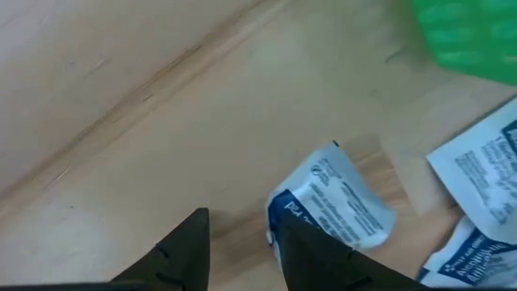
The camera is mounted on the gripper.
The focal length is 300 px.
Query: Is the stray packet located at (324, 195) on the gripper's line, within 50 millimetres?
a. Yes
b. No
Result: a. Yes
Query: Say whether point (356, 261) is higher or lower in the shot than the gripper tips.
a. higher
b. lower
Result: b. lower
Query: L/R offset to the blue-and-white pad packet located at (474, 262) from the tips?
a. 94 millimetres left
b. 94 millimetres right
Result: b. 94 millimetres right
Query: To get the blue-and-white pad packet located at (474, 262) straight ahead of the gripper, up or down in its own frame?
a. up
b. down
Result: b. down
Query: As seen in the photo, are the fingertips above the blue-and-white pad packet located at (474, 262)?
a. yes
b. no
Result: a. yes
